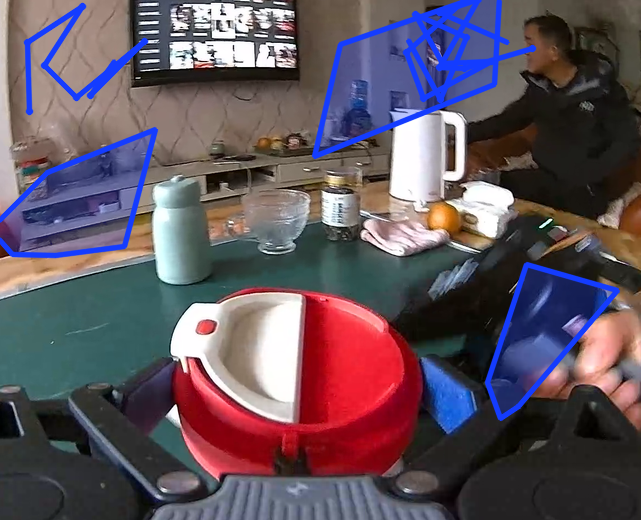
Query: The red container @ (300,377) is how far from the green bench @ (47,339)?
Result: Approx. 0.4m
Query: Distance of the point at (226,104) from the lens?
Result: Approx. 2.3m
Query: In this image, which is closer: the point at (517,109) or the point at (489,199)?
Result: The point at (489,199)
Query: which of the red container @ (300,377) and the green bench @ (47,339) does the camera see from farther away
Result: The green bench
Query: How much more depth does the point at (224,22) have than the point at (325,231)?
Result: Approx. 1.3m
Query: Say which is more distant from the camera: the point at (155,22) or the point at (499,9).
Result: The point at (499,9)
